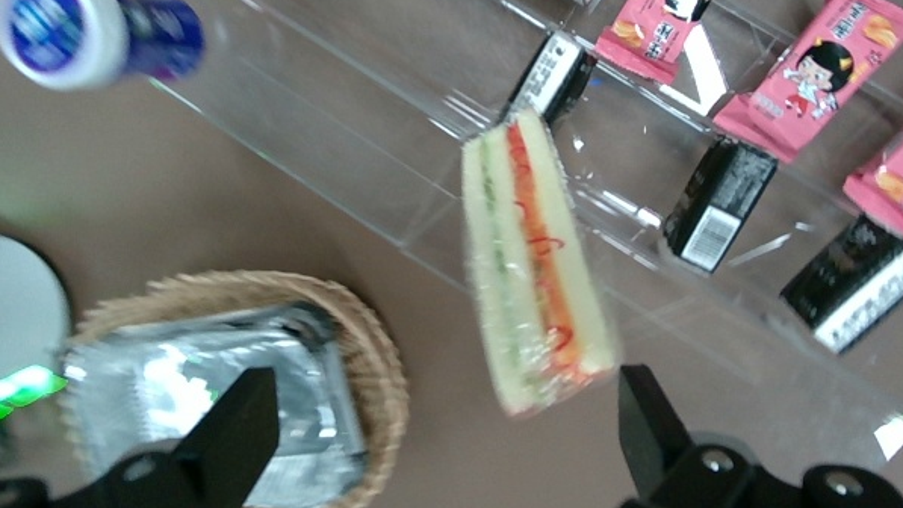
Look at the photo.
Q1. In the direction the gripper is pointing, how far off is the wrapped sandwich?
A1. 10.7 centimetres

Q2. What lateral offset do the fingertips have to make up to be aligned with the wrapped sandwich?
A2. 2.8 centimetres to the right

